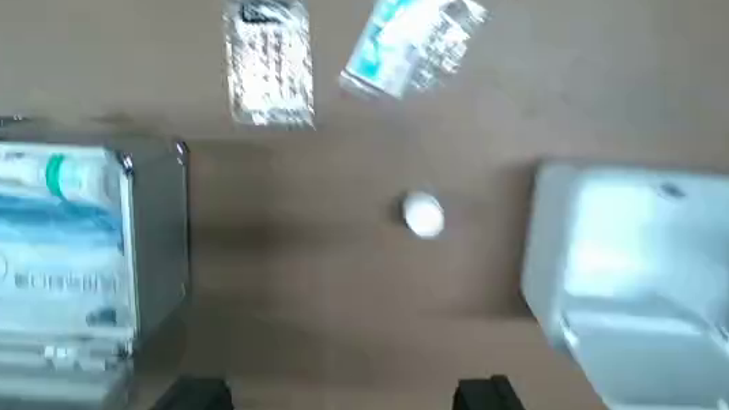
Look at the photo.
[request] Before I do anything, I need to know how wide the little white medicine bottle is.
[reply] about 36 mm
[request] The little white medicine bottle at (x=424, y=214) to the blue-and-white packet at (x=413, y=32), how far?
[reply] about 166 mm
